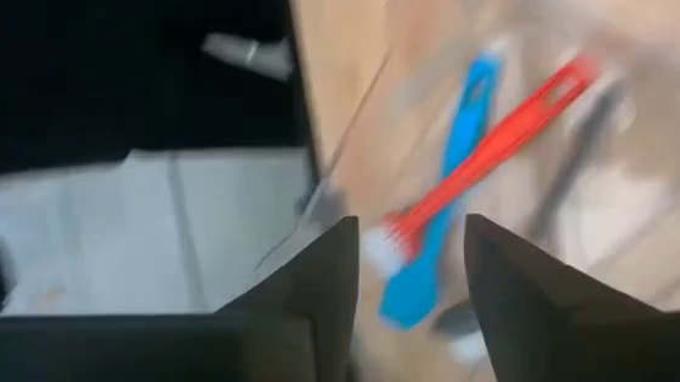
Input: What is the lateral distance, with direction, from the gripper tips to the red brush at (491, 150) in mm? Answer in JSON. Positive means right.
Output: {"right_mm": 66}
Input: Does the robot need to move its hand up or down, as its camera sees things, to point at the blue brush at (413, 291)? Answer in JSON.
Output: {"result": "down"}
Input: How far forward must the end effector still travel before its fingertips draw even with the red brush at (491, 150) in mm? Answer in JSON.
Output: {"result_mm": 157}
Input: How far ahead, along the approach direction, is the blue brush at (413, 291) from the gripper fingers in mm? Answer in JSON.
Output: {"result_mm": 160}
